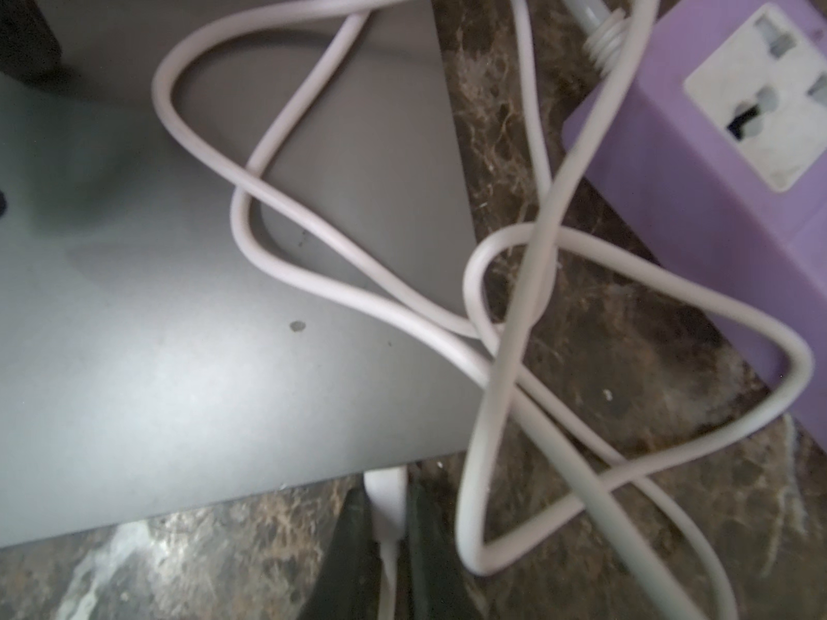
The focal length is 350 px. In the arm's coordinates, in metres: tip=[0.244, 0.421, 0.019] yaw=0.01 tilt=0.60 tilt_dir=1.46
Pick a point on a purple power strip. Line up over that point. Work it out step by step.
Purple power strip: pixel (748, 239)
Going straight down, the gripper lands at: (389, 505)
Offset right in the image: about 0.084 m
Offset up in the image: about 0.064 m
Image right, in the arm's axes = (cos(yaw), sin(yaw)) = (cos(0.01), sin(0.01)) = (1.000, 0.010)
Image up, in the arm's axes = (-sin(yaw), cos(yaw)) = (-0.010, 1.000)
Move = offset right * image right + offset up * image up = 0.084 * (1.000, 0.010) + 0.064 * (-0.010, 1.000) = (0.083, 0.065) m
Goal = tip + move = (0.244, 0.421) + (0.083, 0.065) = (0.327, 0.486) m
Length of the move = sqrt(0.083^2 + 0.065^2) = 0.105 m
Lined up before moving (within 0.02 m)? 0.105 >= 0.02, so no
